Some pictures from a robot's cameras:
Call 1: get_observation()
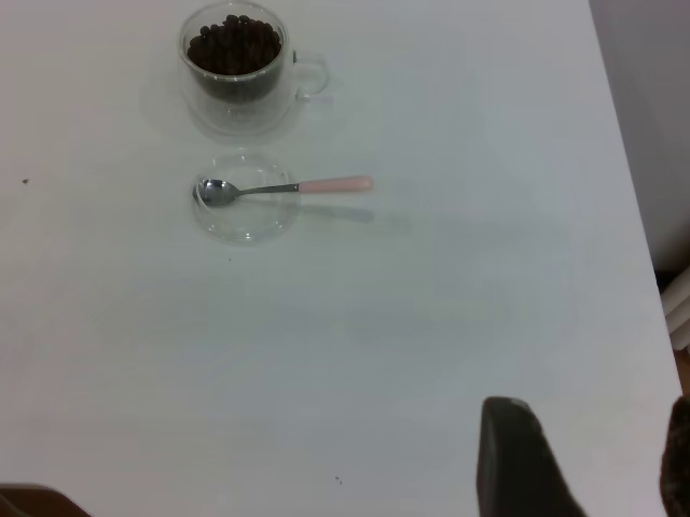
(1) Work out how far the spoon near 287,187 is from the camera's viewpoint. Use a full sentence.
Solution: In camera coordinates, the spoon near 287,187 has a depth of 54.0 cm.
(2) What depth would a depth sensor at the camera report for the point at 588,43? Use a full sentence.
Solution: Along the camera's viewing axis, the point at 588,43 is 63.2 cm out.
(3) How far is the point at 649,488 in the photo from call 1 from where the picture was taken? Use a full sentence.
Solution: The camera is separated from the point at 649,488 in the photo from call 1 by 44.2 cm.
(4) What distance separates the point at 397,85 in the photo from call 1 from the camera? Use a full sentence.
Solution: The range from the camera to the point at 397,85 in the photo from call 1 is 59.8 cm.
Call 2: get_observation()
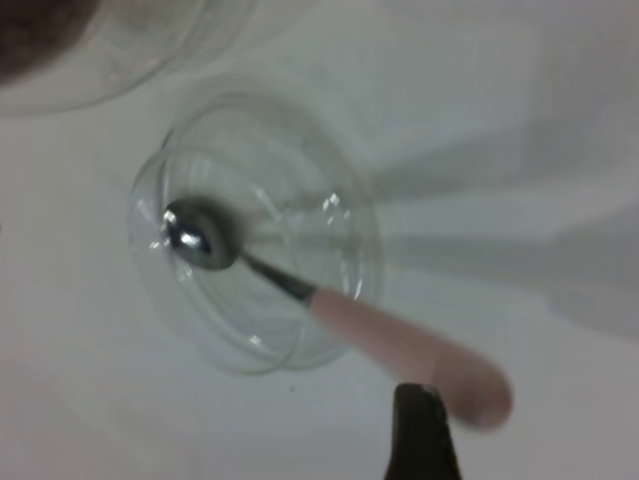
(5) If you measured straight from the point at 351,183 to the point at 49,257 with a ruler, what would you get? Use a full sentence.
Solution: From the point at 351,183 to the point at 49,257 it is 18.4 cm.
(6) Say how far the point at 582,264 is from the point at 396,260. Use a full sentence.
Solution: The segment joining the point at 582,264 and the point at 396,260 has a length of 5.1 cm.
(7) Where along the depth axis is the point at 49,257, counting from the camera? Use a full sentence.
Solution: The point at 49,257 has a depth from the camera of 31.7 cm.
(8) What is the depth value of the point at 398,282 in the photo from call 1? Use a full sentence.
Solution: The distance from the camera to the point at 398,282 in the photo from call 1 is 50.6 cm.
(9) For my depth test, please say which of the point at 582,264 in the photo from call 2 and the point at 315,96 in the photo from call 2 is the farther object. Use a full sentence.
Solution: Comparing the point at 582,264 in the photo from call 2 with the point at 315,96 in the photo from call 2, the object at greater depth is the point at 315,96 in the photo from call 2.
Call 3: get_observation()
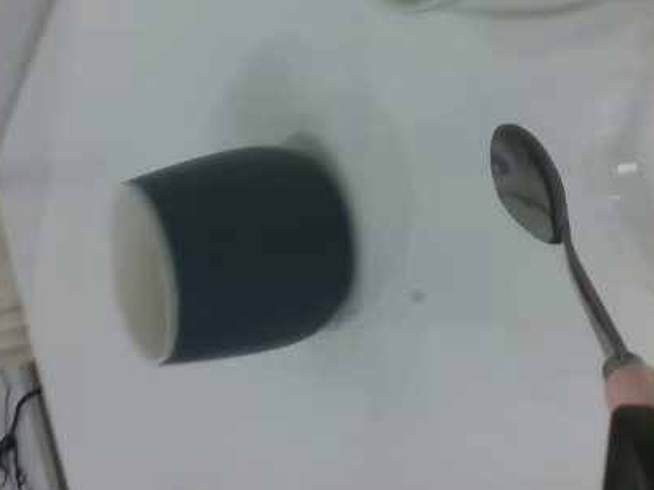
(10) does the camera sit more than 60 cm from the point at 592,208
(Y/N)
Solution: N
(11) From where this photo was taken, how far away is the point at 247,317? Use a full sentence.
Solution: The estimated depth of the point at 247,317 from the camera is 40.7 cm.
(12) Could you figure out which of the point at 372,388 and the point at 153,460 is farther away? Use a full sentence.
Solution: Looking at the point at 372,388 and the point at 153,460, the one further back is the point at 153,460.
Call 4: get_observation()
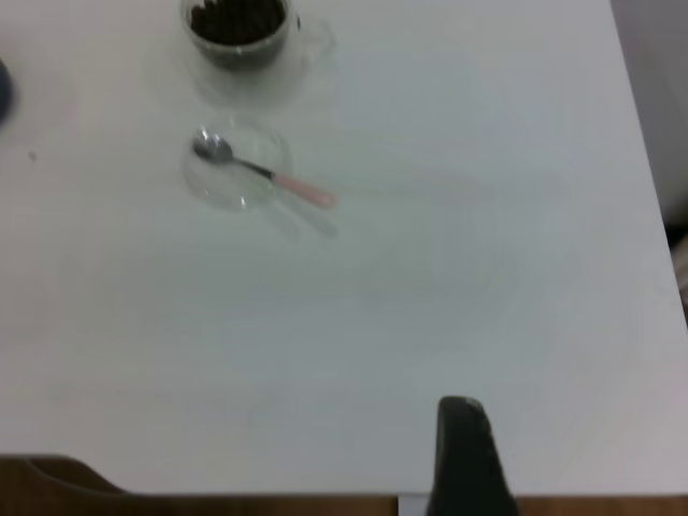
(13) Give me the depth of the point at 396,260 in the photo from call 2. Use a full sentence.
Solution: The picture puts the point at 396,260 in the photo from call 2 at a depth of 19.5 cm.
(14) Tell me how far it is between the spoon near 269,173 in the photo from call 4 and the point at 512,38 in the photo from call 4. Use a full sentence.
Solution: A string stretched from the spoon near 269,173 in the photo from call 4 to the point at 512,38 in the photo from call 4 would measure 25.8 cm.
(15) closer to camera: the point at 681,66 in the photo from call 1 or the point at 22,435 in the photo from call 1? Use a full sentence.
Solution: For the point at 681,66 in the photo from call 1 versus the point at 22,435 in the photo from call 1, closer to the camera is the point at 22,435 in the photo from call 1.
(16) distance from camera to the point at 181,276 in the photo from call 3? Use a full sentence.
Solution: Looking through the camera, the point at 181,276 in the photo from call 3 is about 38.5 cm away.
